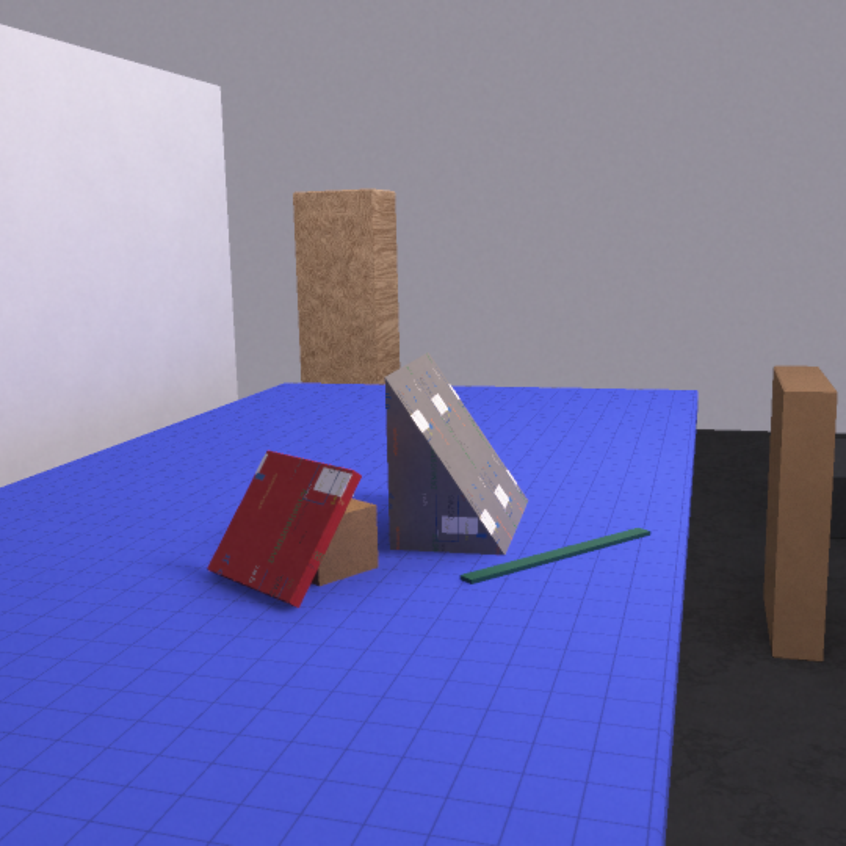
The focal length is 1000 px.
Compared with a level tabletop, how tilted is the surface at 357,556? 90°
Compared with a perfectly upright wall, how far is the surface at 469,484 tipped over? 33°
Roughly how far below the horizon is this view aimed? 11°
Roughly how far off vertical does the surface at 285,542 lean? 37°
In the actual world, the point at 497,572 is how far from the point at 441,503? 6.8 centimetres
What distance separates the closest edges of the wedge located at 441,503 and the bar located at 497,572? 1.8 centimetres
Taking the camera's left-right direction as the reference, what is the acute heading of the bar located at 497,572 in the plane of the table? 36°
